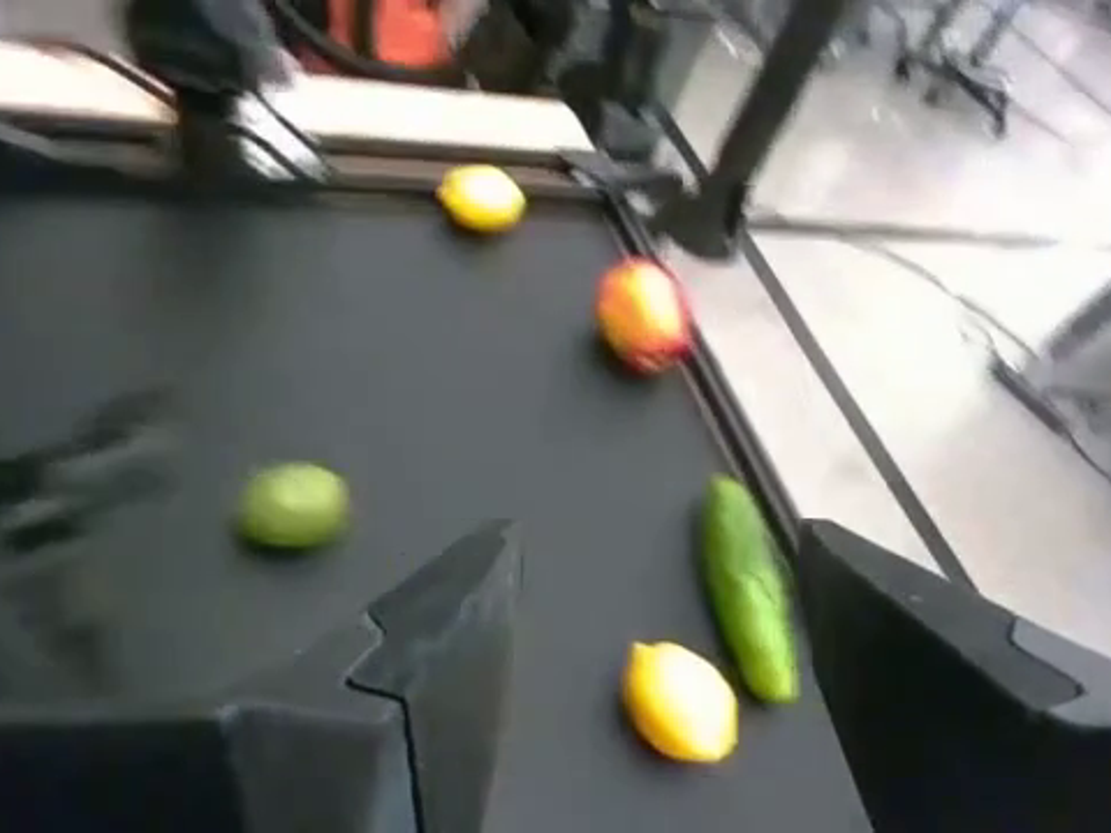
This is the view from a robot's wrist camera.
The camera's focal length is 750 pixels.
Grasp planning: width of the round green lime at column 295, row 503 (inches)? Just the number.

2.4

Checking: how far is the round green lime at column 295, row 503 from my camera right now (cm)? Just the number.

41.8

